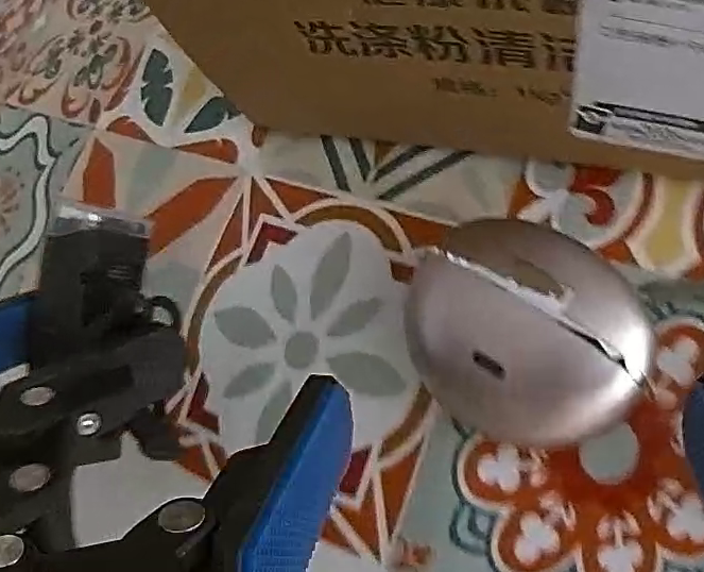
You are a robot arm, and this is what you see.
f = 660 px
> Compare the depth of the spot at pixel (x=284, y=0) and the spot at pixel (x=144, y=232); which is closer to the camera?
the spot at pixel (x=284, y=0)
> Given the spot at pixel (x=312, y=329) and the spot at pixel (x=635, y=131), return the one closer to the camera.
the spot at pixel (x=635, y=131)
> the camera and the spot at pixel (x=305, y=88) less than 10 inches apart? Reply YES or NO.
YES
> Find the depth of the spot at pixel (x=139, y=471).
8.1 inches
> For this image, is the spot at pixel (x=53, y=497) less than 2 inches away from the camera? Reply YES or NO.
NO
